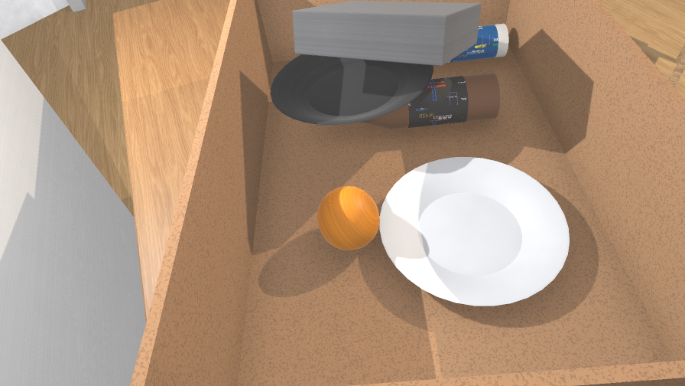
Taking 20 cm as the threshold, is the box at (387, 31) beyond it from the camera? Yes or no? yes
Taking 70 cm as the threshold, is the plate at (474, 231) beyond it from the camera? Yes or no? no
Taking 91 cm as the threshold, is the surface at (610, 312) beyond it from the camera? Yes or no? no
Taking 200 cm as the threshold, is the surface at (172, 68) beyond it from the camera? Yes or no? no
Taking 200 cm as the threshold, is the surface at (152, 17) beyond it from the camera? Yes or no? no
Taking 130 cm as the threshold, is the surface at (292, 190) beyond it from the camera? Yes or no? no
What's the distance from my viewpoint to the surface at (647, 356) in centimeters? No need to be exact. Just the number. 39
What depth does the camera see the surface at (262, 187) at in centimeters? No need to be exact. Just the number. 57
